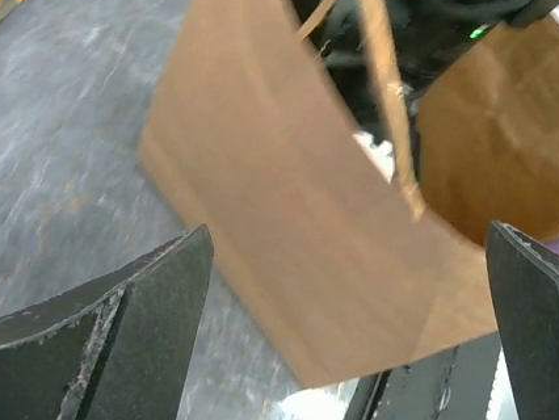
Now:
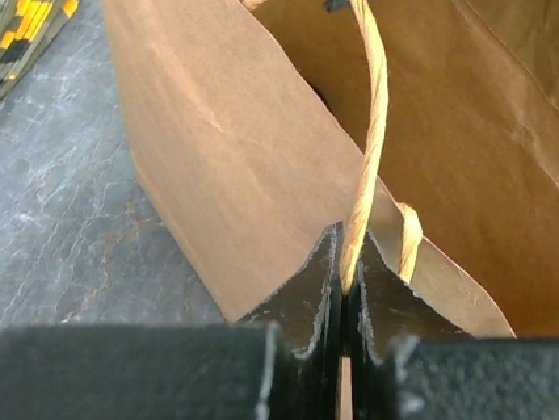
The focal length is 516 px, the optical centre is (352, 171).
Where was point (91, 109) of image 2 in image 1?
[36, 88]
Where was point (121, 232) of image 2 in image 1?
[59, 204]
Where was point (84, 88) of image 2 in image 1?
[31, 68]
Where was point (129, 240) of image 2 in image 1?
[67, 212]
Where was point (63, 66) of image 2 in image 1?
[11, 45]
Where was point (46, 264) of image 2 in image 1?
out of view
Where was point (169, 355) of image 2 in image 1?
on the gripper
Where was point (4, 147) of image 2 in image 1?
out of view
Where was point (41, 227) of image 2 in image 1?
out of view
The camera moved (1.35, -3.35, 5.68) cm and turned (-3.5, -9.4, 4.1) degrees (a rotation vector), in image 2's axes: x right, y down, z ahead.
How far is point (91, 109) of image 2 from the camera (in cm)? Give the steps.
Match in image 1: (36, 88)
Lens distortion: small
Corrected for the turn = (36, 88) rotated by (3.5, 9.4, -4.1) degrees = (135, 82)
Parallax in x = 135 - 91 = 44 px
Pixels from centre = 135 - 352 = -217 px
Depth = (focal length * move right - pixels from centre * move ahead) / parallax = (516 * 1.35 - (-217) * 5.68) / 44 = (696.6 - (-1232.56)) / 44 = 1929.16 / 44 = 43.8 cm
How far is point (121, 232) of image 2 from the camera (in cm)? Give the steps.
Match in image 1: (59, 204)
Lens distortion: small
Corrected for the turn = (59, 204) rotated by (3.5, 9.4, -4.1) degrees = (165, 188)
Parallax in x = 165 - 121 = 44 px
Pixels from centre = 165 - 352 = -187 px
Depth = (focal length * move right - pixels from centre * move ahead) / parallax = (516 * 1.35 - (-187) * 5.68) / 44 = (696.6 - (-1062.16)) / 44 = 1758.76 / 44 = 40.0 cm
